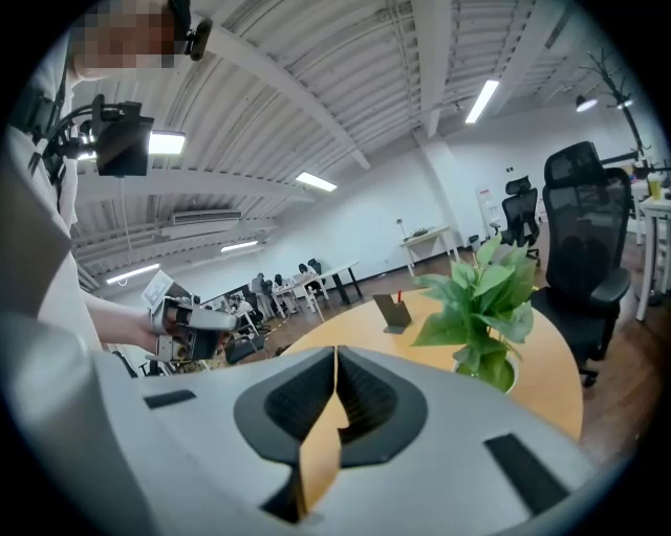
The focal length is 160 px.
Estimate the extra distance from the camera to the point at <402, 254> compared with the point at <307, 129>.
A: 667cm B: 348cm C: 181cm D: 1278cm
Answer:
C
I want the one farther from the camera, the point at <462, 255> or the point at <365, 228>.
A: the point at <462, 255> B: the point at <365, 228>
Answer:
B
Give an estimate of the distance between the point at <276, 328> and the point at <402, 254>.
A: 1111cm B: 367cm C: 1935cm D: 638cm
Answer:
B
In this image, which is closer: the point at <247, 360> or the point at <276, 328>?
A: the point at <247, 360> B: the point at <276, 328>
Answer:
A
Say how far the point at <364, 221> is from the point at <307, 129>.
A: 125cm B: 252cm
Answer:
B
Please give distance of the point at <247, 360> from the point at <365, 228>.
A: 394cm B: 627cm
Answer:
A
